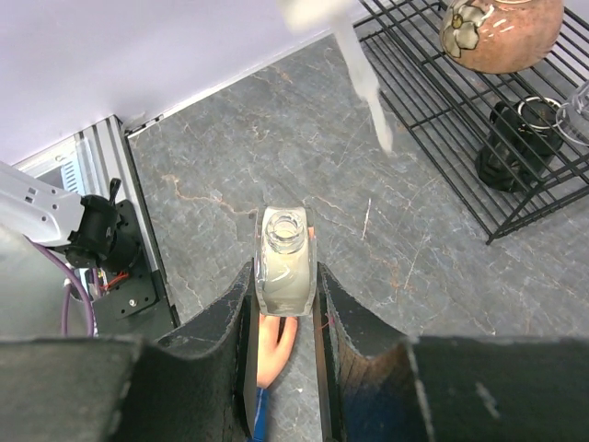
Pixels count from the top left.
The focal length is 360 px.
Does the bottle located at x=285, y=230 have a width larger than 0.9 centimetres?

yes

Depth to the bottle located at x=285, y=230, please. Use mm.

About 126 millimetres from the camera.

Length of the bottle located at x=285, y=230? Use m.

Roughly 0.038 metres.

